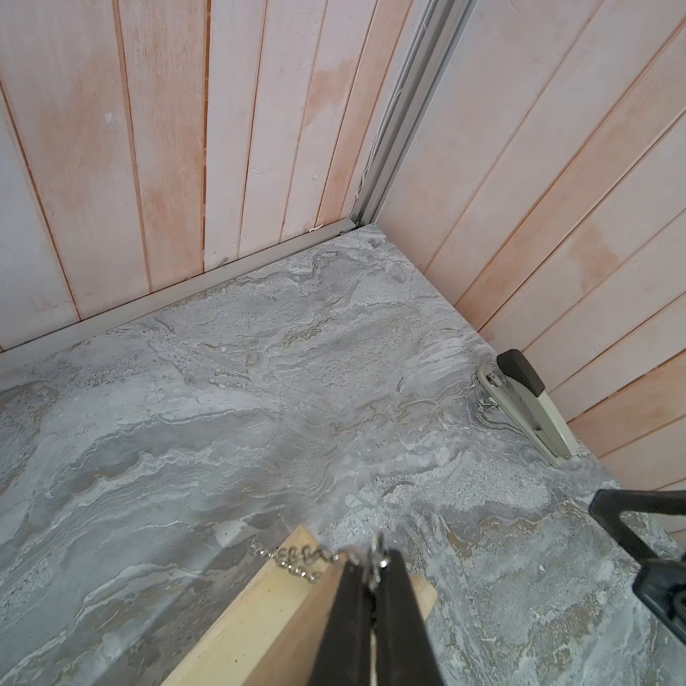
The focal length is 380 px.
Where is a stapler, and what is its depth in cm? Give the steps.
Position in the image: (510, 379)
Endpoints: (512, 421), (547, 395)
Apparent size = sqrt((547 - 512)**2 + (421 - 395)**2) = 44 px
Real size ~ 5.5 cm
Distance = focal length * real size / apparent size = 380 * 5.5 / 44 = 47.5 cm
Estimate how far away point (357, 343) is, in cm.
47.4
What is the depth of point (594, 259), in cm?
47.2
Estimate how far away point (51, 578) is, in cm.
26.2
